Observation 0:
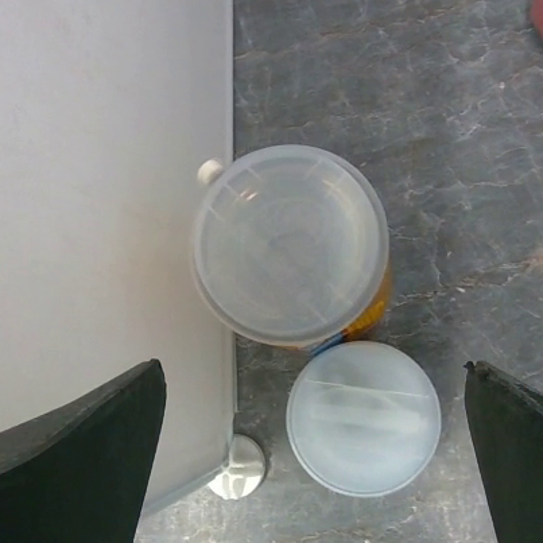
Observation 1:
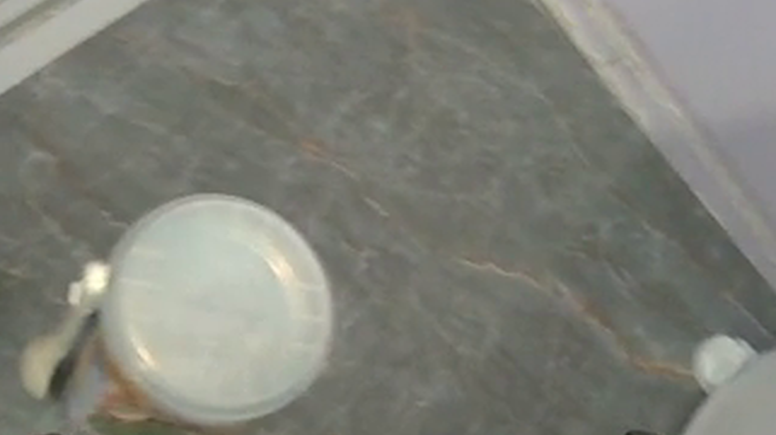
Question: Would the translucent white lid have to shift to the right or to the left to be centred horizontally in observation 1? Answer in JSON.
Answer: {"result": "right"}

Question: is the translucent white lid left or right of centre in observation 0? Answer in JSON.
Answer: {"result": "right"}

